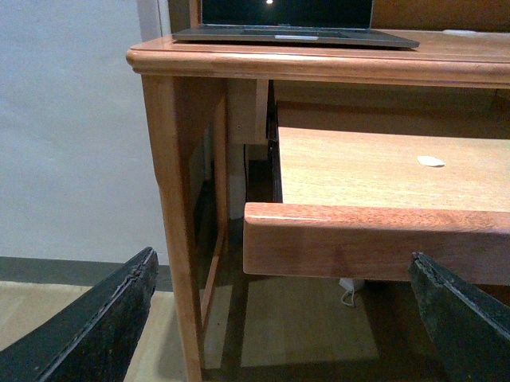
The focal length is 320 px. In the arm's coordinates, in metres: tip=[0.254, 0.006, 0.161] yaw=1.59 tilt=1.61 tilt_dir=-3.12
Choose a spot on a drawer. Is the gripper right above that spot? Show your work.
Drawer: pixel (317, 236)
Spot straight below the gripper: (272, 370)
Error right in the image ~ 0.031 m
Error up in the image ~ 0.079 m
Image right, in the arm's axes = (cos(yaw), sin(yaw)) = (cos(1.59), sin(1.59)) = (-0.019, 1.000)
Image up, in the arm's axes = (-sin(yaw), cos(yaw)) = (-1.000, -0.019)
Move = error right * image right + error up * image up = 0.031 * (-0.019, 1.000) + 0.079 * (-1.000, -0.019) = (-0.080, 0.029) m
Goal = tip + move = (0.254, 0.006) + (-0.080, 0.029) = (0.174, 0.035) m
Distance to move = sqrt((-0.080)**2 + 0.029**2) = 0.085 m
Lined up (within 0.02 m)? 0.085 >= 0.02, so no
